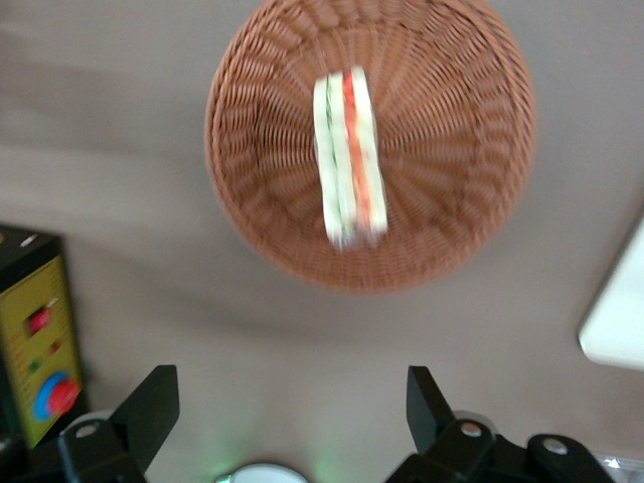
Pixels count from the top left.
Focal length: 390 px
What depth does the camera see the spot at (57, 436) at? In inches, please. 21.3 inches
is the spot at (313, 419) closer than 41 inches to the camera yes
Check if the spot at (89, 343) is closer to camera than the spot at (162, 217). no
